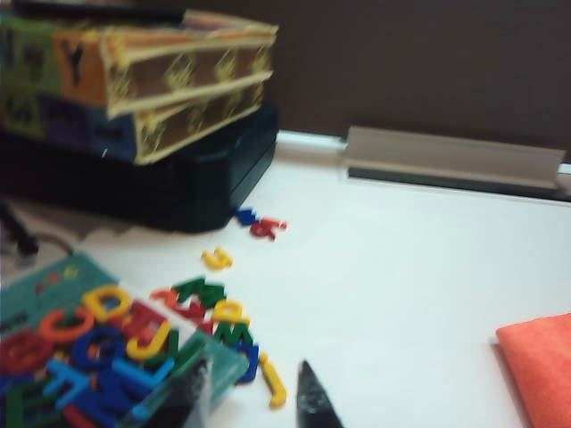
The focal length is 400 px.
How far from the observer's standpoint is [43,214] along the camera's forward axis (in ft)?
1.45

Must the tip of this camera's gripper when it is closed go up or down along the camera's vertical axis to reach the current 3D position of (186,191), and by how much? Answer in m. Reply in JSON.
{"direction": "up", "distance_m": 0.062}

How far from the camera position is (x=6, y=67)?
1.137 feet

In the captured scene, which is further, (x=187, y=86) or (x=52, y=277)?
(x=187, y=86)

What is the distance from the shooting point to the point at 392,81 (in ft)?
2.16

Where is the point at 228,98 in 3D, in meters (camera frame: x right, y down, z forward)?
(-0.076, -0.137, 0.477)

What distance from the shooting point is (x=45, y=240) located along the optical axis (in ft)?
1.32

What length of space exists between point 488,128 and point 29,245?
2.221 feet

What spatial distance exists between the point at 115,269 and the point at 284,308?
160 millimetres

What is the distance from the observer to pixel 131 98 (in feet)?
1.08

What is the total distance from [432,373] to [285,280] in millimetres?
149

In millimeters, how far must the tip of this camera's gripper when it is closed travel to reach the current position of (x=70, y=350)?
203

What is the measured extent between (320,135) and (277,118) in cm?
13.6

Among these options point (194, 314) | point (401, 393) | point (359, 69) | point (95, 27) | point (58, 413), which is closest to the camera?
point (58, 413)

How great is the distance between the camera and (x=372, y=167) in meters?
0.67

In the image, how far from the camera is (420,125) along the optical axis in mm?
691

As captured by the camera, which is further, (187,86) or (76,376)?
(187,86)

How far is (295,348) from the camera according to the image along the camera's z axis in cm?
31.4

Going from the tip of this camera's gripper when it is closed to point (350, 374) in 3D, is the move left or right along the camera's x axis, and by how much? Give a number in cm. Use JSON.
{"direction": "right", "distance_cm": 5.1}

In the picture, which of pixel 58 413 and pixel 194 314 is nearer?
pixel 58 413

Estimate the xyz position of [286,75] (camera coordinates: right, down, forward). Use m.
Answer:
(-0.010, -0.228, 0.661)

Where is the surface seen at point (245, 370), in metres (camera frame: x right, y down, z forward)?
(-0.030, 0.100, 0.261)

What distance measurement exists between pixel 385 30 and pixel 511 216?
1.085 feet

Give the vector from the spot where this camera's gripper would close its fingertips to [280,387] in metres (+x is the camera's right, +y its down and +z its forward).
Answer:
(0.001, 0.079, 0.181)

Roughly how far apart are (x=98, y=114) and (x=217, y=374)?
24.3cm

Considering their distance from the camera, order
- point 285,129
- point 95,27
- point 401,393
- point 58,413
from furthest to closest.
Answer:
point 285,129, point 95,27, point 401,393, point 58,413

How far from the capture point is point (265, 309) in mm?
348
